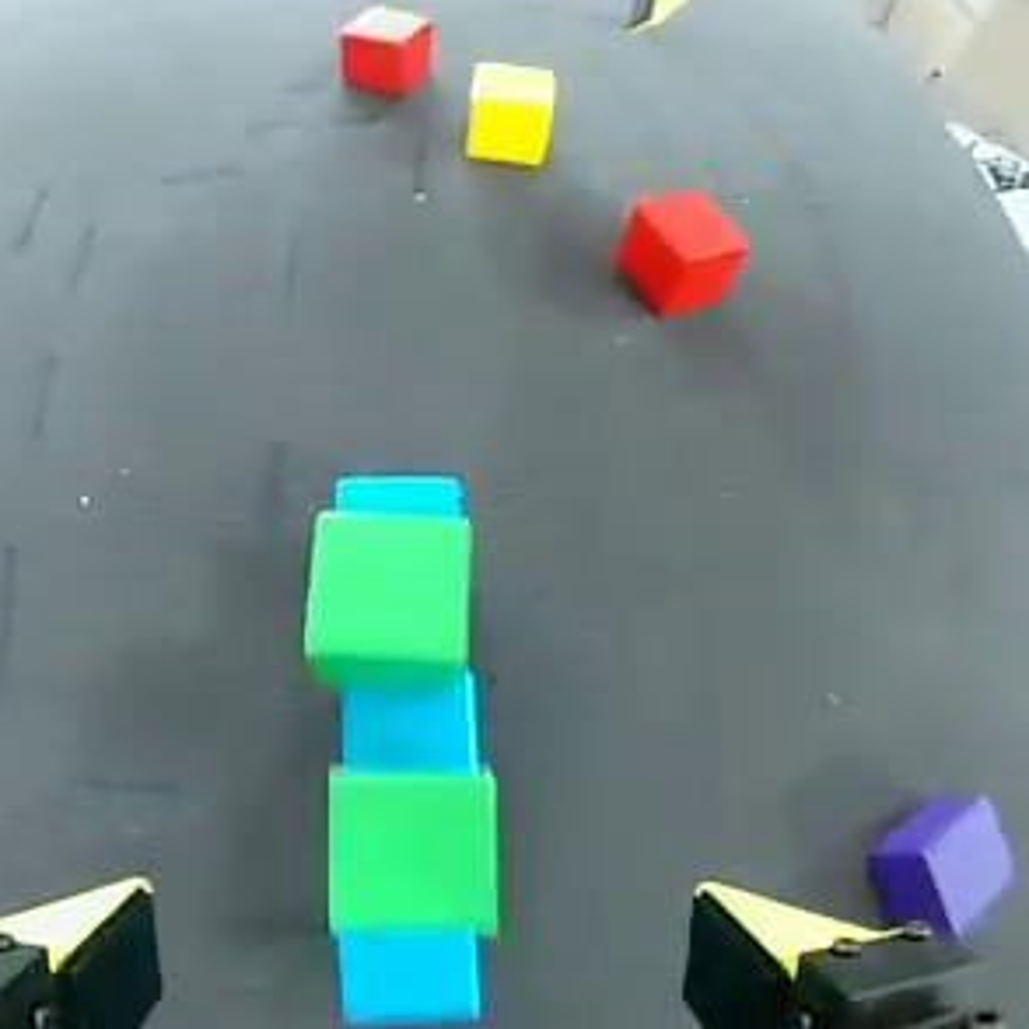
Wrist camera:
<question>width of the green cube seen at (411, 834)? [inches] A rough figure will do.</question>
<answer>1 inch, roughly.</answer>
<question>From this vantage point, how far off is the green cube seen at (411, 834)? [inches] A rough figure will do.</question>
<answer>I'd estimate 5 inches.</answer>
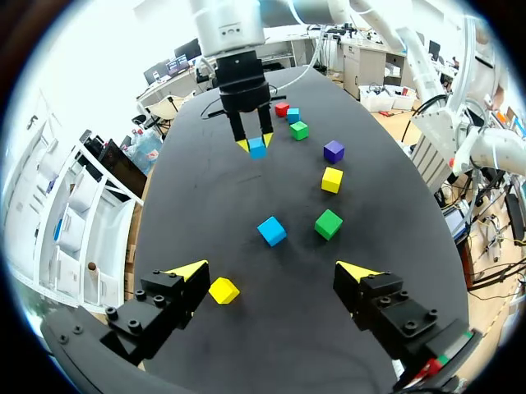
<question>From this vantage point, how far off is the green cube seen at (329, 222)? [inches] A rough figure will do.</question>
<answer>I'd estimate 10 inches.</answer>
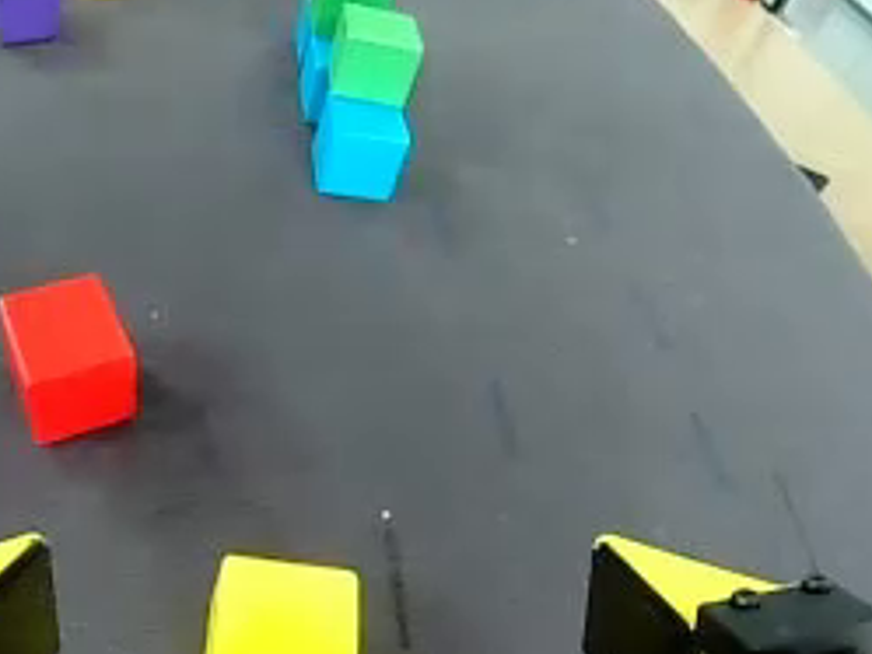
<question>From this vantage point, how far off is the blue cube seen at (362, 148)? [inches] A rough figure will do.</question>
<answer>I'd estimate 11 inches.</answer>
